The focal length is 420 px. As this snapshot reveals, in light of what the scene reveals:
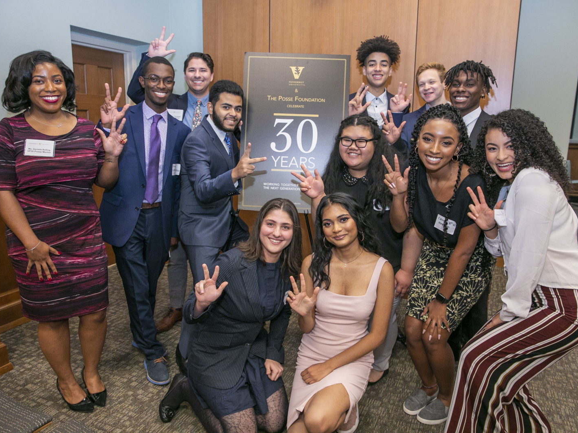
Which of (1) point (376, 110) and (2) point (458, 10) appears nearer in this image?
(1) point (376, 110)

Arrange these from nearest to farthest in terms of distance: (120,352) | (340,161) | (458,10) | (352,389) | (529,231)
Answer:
(529,231), (352,389), (340,161), (120,352), (458,10)

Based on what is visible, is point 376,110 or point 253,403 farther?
point 376,110

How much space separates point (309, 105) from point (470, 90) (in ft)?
3.48

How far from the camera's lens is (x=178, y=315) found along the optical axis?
325cm

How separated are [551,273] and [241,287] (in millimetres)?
1305

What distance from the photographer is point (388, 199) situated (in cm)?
232

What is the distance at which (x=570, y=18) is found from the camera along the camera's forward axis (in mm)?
4469

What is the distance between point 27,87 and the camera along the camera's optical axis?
1983 mm

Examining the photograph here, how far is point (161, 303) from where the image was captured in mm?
3654

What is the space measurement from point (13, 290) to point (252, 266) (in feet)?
7.89

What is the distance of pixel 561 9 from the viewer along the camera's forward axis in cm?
451

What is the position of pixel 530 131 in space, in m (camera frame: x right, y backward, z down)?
(0.97, -1.69, -0.34)

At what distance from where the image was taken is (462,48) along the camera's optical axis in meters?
4.00

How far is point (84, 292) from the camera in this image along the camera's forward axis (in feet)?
7.10

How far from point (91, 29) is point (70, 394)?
3.34 meters

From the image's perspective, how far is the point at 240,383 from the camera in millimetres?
2026

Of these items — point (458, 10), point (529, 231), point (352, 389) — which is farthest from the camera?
point (458, 10)

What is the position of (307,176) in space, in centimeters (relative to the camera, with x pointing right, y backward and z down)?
(10, -227, -22)

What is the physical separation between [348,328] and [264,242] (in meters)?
0.58

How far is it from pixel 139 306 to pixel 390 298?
1489 mm

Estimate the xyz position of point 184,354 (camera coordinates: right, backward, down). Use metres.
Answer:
(-0.63, -2.52, 0.83)

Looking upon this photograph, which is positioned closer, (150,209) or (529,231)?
(529,231)
